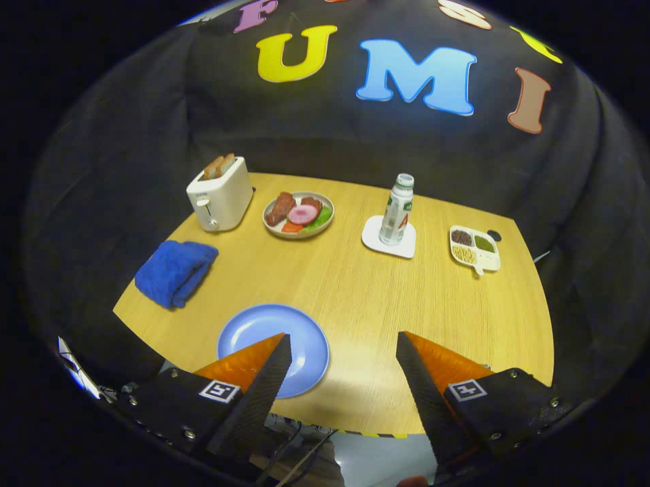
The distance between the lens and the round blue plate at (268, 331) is 371 mm.
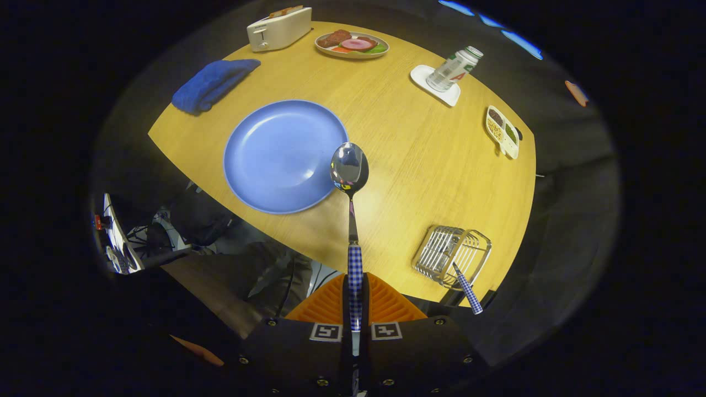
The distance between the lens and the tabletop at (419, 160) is 311 mm.
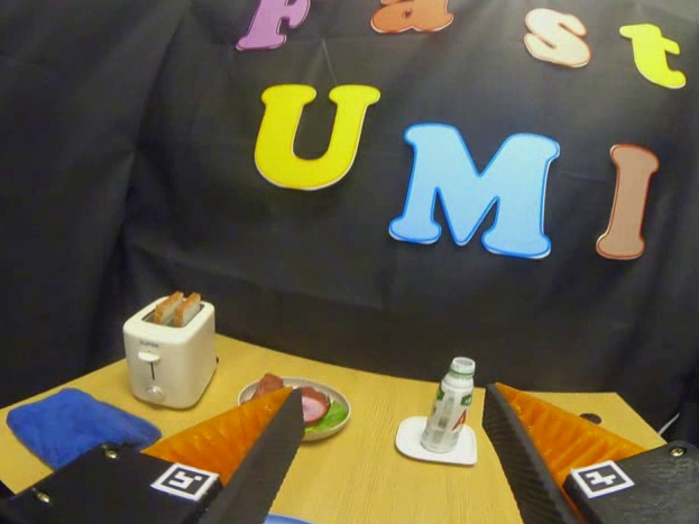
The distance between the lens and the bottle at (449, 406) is 492 mm.
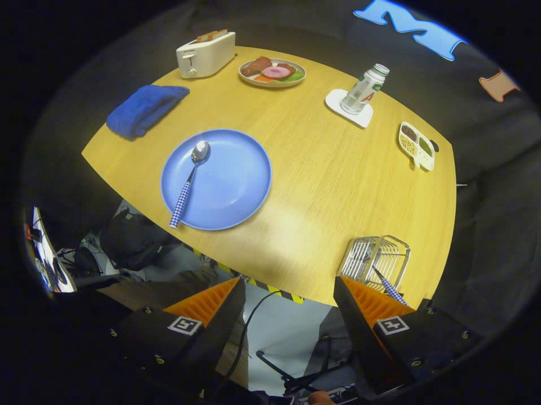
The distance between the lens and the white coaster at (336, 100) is 421 mm.
